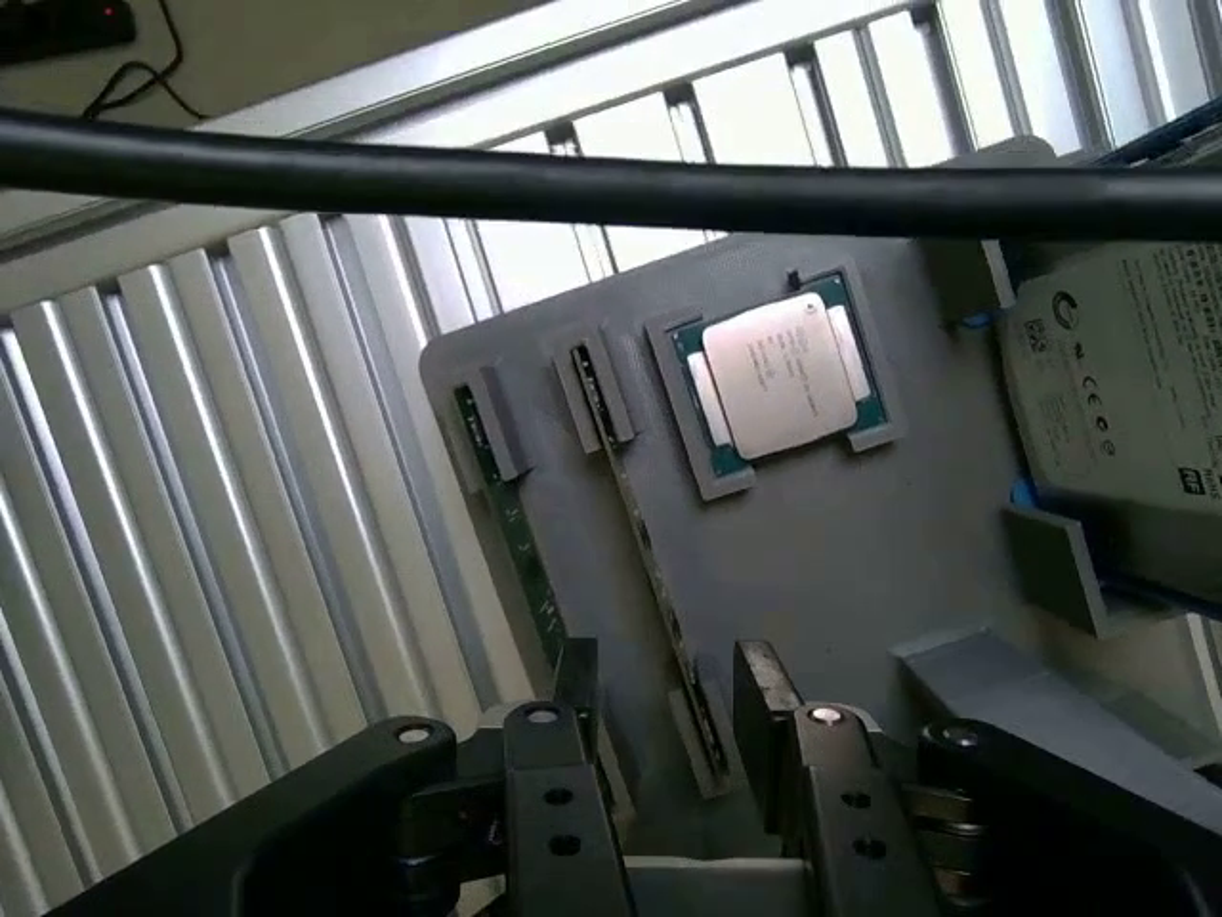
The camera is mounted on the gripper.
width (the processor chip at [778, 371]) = 37 millimetres
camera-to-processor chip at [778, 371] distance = 221 millimetres
